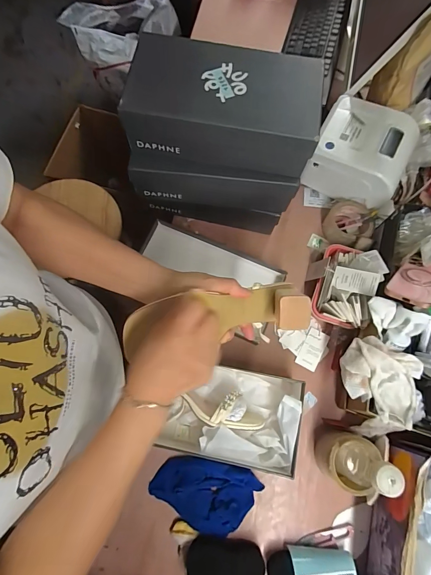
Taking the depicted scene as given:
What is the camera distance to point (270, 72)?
493 mm

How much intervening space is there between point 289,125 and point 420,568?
2.081ft

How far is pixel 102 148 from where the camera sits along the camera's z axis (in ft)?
4.116

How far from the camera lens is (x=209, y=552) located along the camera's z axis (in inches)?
20.40

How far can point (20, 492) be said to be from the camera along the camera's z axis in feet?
0.806

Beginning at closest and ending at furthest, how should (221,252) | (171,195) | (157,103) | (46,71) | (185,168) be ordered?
(157,103) < (185,168) < (171,195) < (221,252) < (46,71)

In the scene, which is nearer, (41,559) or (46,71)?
(41,559)

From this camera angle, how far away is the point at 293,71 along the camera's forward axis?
1.610 ft

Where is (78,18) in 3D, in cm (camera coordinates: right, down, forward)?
(-50.4, -99.0, 118.2)

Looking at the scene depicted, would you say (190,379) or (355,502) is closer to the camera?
(190,379)

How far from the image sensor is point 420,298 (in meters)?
0.516

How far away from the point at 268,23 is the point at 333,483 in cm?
123.7

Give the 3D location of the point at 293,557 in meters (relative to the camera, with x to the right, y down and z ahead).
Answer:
(0.130, 0.448, 0.533)

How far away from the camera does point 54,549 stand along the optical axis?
0.867ft

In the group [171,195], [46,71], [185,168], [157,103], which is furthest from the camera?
[46,71]

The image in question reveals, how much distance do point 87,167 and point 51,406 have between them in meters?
1.247

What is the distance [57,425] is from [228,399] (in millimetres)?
310

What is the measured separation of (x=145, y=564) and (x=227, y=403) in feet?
1.010

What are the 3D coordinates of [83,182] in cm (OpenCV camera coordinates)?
(-35.1, -27.8, 85.2)

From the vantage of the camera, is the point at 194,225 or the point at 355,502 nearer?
the point at 355,502

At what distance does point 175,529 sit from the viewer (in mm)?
549

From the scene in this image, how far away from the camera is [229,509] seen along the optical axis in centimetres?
55.4

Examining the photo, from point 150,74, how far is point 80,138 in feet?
2.867
